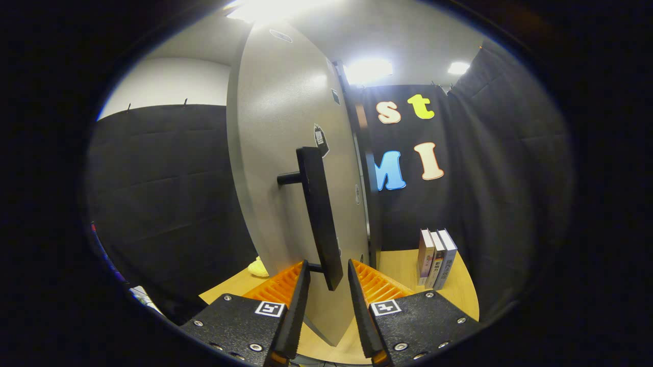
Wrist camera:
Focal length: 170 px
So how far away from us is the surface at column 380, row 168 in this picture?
104.0cm

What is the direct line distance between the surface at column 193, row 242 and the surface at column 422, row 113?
180.0cm

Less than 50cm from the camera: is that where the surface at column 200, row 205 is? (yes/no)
No

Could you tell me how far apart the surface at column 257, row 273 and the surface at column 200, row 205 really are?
63.5cm

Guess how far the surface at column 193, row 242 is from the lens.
74.9cm

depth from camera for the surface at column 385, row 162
102.5cm

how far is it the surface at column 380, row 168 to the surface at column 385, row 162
5.5cm

